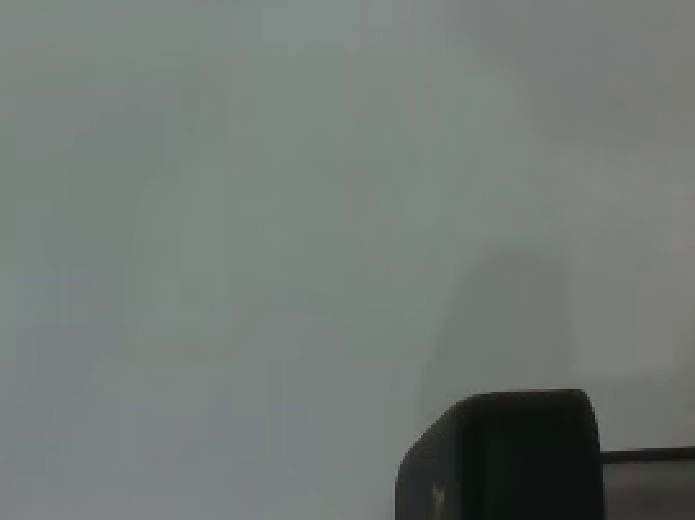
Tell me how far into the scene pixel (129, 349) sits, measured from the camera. 0.349 meters.
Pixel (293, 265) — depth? 0.336 meters.
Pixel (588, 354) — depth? 0.300 meters.
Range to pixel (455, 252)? 0.319 meters.
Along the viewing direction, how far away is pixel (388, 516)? 0.309 meters.
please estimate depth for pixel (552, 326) 0.305 meters.
